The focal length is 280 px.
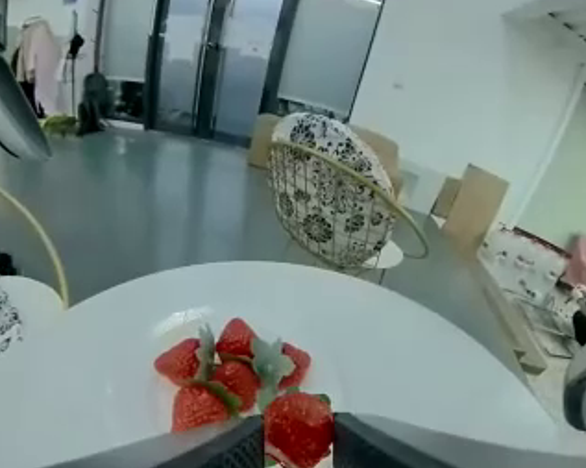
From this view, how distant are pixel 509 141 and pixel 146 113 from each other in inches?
178.37

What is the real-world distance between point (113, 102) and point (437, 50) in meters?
3.931

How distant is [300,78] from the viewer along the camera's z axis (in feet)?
10.163

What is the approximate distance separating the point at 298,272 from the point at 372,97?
3.178m

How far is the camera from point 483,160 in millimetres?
3112

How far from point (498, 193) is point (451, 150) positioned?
733 mm

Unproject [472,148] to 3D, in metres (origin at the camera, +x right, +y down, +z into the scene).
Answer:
(2.159, -1.097, 3.079)

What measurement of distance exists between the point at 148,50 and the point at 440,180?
3876 mm

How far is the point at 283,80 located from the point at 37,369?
3485mm

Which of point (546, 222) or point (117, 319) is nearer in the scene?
point (117, 319)

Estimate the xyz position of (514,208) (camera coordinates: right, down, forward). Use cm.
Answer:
(301.6, -45.5, 328.3)

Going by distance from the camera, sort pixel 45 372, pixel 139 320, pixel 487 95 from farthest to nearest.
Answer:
1. pixel 487 95
2. pixel 139 320
3. pixel 45 372

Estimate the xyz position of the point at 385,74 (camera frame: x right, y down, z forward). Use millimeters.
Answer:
(990, -1760, 2857)

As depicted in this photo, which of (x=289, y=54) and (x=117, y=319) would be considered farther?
(x=289, y=54)

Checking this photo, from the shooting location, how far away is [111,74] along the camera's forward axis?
10.212ft

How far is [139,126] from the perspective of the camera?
336.4 cm

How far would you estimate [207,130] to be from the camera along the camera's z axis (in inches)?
133.44

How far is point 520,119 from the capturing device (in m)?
2.877

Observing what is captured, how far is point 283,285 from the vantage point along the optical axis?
0.293 m

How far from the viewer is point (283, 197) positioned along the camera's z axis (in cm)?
70.5

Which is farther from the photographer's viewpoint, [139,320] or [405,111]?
[405,111]

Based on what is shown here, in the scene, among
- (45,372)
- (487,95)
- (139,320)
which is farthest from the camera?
(487,95)

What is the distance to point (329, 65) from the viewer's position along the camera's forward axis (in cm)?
300.7
